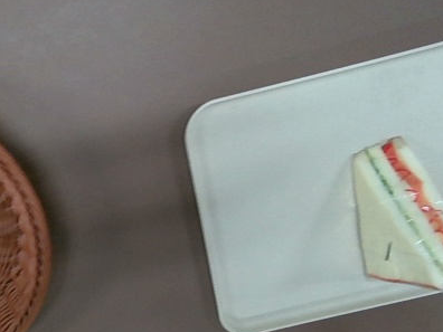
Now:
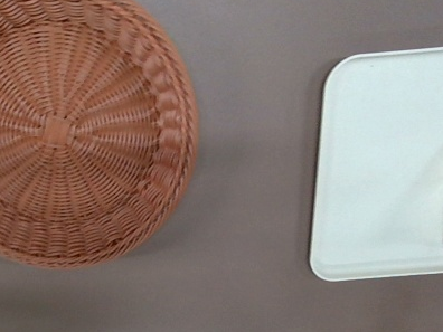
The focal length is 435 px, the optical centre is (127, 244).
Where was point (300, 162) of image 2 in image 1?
[183, 219]
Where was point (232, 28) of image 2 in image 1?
[69, 96]
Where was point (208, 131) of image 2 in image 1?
[74, 204]
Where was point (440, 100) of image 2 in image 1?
[319, 130]
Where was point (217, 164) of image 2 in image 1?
[93, 237]
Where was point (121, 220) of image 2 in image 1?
out of view
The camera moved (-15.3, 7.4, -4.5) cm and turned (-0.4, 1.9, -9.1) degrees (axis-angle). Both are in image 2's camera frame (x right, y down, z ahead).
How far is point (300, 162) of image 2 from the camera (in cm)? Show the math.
Match in image 1: (183, 219)
Lens distortion: small
Without the rotation = (183, 219) rotated by (0.4, -1.9, 9.1) degrees = (172, 224)
Disparity in x = 172 - 300 = -128 px
Pixels from centre = 172 - 127 = 45 px
Depth = (focal length * move right - pixels from centre * move ahead) / disparity = (435 * (-15.3) - 45 * (-4.5)) / (-128) = (-6655.5 - (-202.5)) / (-128) = -6453 / (-128) = 50.4 cm
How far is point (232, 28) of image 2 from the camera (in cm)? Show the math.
Match in image 1: (69, 96)
Lens distortion: small
Without the rotation = (69, 96) rotated by (0.4, -1.9, 9.1) degrees = (79, 83)
Disparity in x = 79 - 232 = -153 px
Pixels from centre = 79 - 127 = -48 px
Depth = (focal length * move right - pixels from centre * move ahead) / disparity = (435 * (-15.3) - (-48) * (-4.5)) / (-153) = (-6655.5 - 216) / (-153) = -6871.5 / (-153) = 44.9 cm
